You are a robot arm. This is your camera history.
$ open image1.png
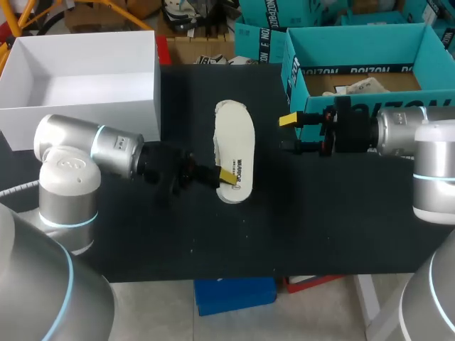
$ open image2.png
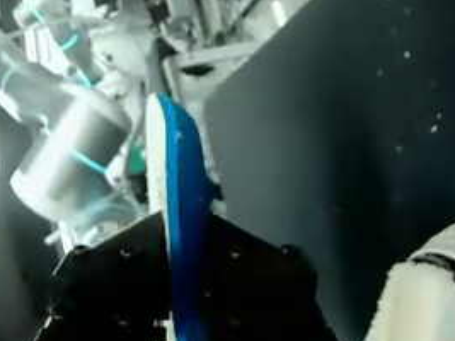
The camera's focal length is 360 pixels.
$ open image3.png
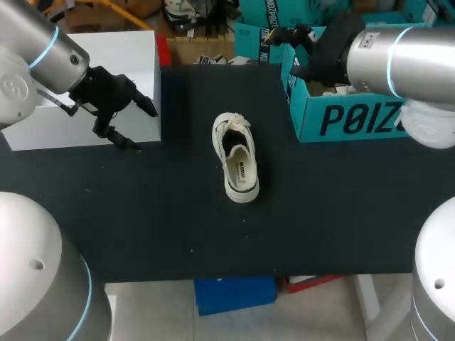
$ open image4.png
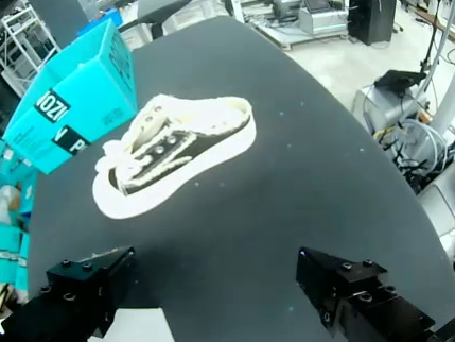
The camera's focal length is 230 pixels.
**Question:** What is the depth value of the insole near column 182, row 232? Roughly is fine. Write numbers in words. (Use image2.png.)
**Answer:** Four inches

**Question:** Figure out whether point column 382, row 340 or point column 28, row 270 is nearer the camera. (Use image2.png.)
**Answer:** Point column 382, row 340

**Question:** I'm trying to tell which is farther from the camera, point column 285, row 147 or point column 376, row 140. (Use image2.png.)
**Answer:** Point column 285, row 147

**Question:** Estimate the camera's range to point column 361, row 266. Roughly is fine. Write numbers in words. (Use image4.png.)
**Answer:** Three inches

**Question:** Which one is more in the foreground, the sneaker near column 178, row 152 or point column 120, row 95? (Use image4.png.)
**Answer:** The sneaker near column 178, row 152

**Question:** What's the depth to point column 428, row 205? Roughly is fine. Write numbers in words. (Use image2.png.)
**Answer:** Seven inches

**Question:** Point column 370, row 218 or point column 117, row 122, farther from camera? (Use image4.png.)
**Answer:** Point column 117, row 122

